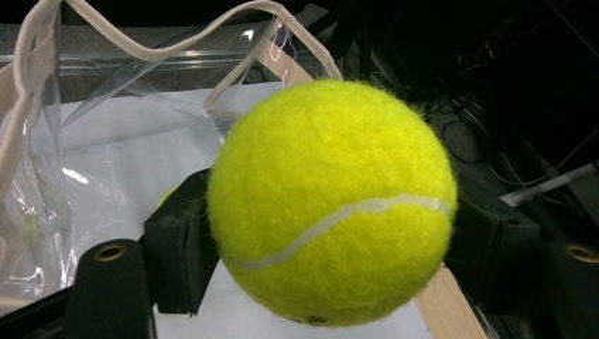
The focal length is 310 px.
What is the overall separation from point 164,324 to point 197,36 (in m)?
0.264

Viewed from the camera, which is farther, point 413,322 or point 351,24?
point 351,24

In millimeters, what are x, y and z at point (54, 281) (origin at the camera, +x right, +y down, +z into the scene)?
(-220, 101, 274)

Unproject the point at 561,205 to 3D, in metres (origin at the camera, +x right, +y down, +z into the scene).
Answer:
(1.259, 0.169, 1.454)

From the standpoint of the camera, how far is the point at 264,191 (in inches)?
2.54

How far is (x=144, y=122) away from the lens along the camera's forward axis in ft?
1.242

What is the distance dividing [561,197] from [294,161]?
186.0cm

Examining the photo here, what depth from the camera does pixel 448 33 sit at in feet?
4.251

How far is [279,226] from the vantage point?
6.3cm

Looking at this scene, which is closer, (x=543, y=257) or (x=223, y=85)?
(x=543, y=257)

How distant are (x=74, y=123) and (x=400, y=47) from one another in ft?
4.897

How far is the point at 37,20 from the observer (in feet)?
0.591

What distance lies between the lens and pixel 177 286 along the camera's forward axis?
70mm

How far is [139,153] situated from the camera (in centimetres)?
36.3

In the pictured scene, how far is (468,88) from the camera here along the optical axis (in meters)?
1.709

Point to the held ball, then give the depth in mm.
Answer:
(332, 205), 61 mm

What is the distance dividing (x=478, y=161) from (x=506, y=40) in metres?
0.618

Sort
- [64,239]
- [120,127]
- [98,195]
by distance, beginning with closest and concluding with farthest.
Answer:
1. [64,239]
2. [98,195]
3. [120,127]
